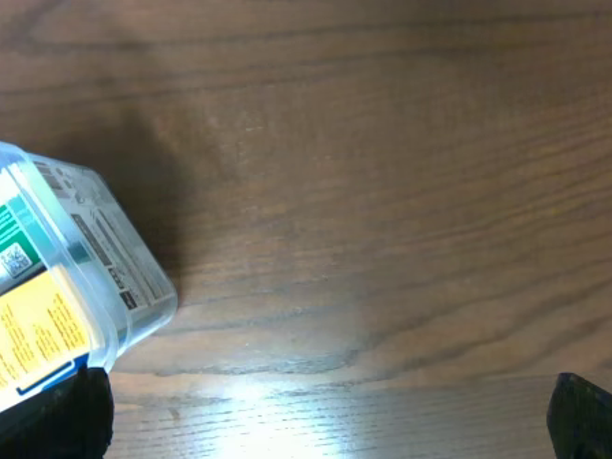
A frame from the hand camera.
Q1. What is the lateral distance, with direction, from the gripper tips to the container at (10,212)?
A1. Left 14.2 cm

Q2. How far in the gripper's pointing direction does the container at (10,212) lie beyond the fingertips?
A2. Roughly 11.0 cm

